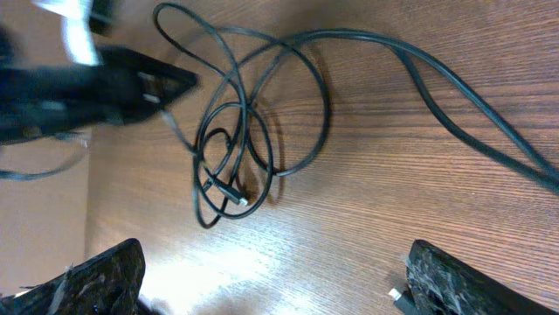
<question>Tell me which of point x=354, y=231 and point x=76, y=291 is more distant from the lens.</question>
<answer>point x=354, y=231</answer>
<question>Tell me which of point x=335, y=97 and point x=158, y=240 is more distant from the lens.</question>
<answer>point x=158, y=240</answer>
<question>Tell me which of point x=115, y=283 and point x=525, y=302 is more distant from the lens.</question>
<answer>point x=115, y=283</answer>
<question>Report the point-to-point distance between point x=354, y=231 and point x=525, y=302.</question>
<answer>20.2 cm</answer>
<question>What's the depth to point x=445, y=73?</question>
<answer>20.8 cm</answer>
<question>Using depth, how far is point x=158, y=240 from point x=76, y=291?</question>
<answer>50.2 cm</answer>
